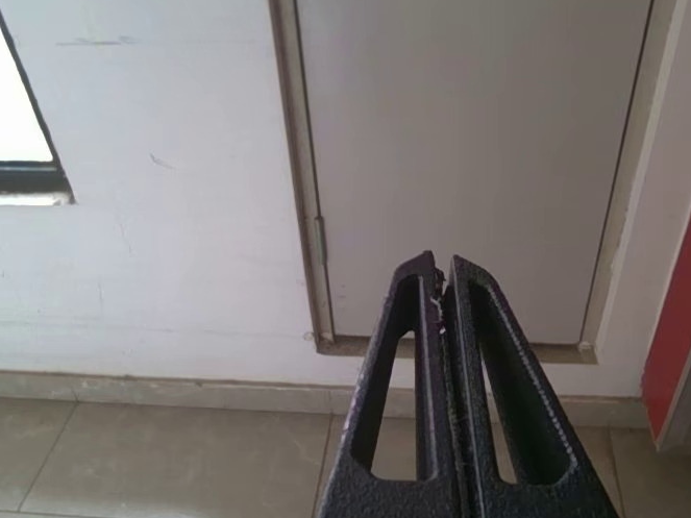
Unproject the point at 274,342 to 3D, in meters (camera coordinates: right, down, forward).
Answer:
(-0.145, 0.172, 1.405)

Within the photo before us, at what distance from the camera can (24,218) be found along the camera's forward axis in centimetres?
129.2

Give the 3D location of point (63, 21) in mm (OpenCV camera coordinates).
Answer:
(-414, -349, 1048)

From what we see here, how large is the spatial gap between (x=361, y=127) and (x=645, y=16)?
0.446 m

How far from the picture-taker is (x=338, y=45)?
1044 millimetres

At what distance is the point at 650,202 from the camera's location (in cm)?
108.5

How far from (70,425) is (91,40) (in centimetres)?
87.6

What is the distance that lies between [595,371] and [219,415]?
2.668 feet

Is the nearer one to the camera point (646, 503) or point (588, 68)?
point (588, 68)

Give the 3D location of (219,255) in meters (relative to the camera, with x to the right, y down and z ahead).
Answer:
(-0.232, -0.005, 1.282)

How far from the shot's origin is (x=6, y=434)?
1.528 m

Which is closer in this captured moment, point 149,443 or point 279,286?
point 279,286

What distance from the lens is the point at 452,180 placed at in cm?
115.3

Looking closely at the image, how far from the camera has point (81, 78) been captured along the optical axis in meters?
1.100

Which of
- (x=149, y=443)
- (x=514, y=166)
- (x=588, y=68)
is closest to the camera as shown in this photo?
(x=588, y=68)

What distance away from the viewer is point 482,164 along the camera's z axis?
112.6 cm

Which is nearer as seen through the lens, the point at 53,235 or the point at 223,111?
the point at 223,111

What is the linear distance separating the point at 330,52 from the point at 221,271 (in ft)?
1.538

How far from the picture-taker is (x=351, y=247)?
4.156ft

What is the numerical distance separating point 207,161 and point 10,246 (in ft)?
1.548

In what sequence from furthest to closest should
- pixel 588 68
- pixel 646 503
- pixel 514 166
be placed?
1. pixel 646 503
2. pixel 514 166
3. pixel 588 68

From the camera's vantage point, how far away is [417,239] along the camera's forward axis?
1.238 meters

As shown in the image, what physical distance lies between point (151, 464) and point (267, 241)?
0.569 m
